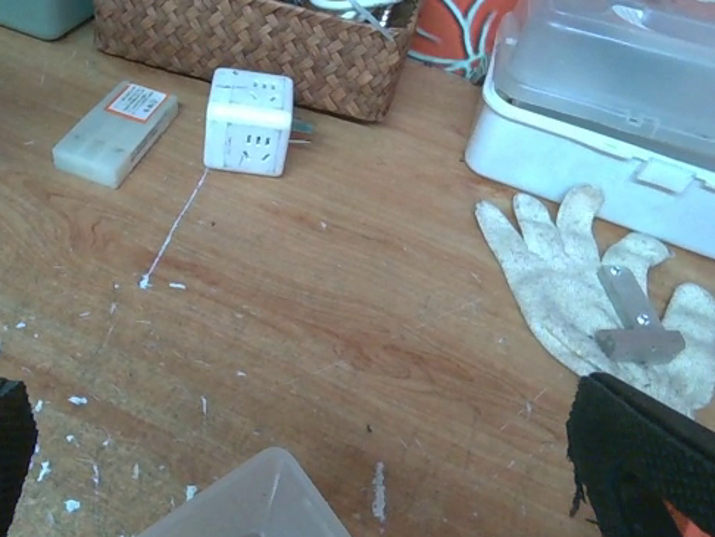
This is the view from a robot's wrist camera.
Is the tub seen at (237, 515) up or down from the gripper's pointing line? Down.
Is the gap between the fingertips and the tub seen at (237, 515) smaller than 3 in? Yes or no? No.
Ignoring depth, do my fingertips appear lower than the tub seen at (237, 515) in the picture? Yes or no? No.
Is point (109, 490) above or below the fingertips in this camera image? Below.
